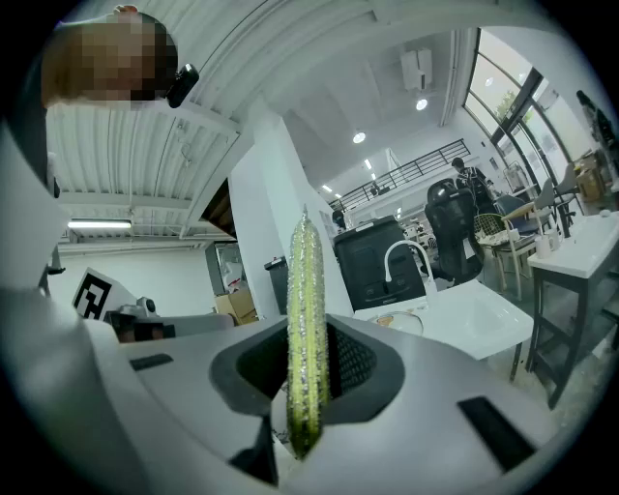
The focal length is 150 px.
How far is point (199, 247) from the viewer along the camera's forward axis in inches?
136.52

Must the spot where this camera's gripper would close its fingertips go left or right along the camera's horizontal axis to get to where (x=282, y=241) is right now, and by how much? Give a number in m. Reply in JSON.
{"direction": "left", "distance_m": 0.159}

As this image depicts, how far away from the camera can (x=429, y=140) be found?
3780 mm

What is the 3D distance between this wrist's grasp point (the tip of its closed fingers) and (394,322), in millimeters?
722

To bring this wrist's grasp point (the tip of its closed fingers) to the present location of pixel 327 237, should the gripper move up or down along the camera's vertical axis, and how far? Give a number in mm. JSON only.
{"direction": "up", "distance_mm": 88}

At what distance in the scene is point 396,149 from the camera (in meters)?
4.512

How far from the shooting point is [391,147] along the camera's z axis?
180.21 inches

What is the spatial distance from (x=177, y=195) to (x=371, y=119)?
5.818 m

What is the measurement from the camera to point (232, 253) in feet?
7.732

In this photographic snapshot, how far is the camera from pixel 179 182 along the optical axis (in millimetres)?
1725

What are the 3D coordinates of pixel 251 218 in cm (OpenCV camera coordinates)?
(-68.0, -28.9, 164.7)

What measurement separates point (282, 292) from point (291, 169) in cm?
107.0

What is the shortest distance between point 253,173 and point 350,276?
5.421 ft

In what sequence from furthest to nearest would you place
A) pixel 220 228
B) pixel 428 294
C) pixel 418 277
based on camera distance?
1. pixel 220 228
2. pixel 418 277
3. pixel 428 294

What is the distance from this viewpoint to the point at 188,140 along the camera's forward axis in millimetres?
1222

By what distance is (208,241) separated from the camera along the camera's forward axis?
3306 mm

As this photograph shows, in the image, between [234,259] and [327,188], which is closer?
[234,259]

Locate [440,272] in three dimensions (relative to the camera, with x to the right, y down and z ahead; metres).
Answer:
(1.106, 0.252, 0.970)

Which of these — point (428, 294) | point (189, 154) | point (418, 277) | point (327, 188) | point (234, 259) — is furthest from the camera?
point (327, 188)

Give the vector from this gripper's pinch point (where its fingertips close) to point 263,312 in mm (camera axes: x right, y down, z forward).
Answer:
(-495, 721, 1362)

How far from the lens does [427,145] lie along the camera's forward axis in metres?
3.885

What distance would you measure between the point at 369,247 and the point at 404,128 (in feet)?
19.485

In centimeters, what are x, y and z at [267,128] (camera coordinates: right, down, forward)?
(-34.3, -93.8, 98.9)

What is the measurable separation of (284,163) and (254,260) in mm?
1096

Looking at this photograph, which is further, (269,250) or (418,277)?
(269,250)

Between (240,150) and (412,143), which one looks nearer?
(240,150)

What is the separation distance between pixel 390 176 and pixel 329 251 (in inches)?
231.75
